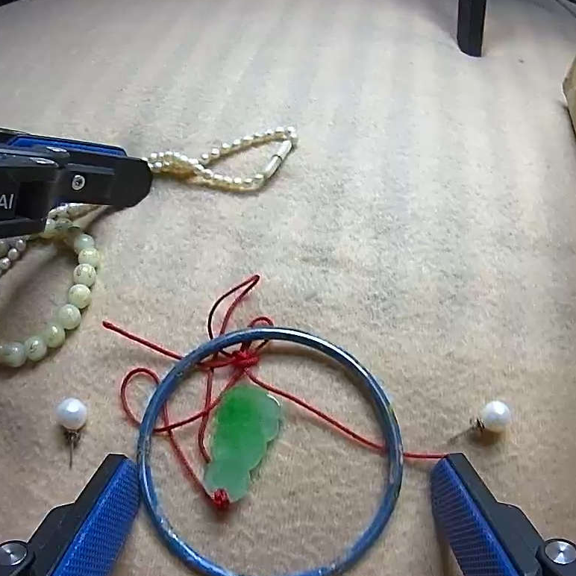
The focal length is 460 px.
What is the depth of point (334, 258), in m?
0.14
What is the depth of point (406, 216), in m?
0.14
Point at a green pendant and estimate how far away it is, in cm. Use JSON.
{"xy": [247, 415], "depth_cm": 11.9}
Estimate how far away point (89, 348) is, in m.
0.13
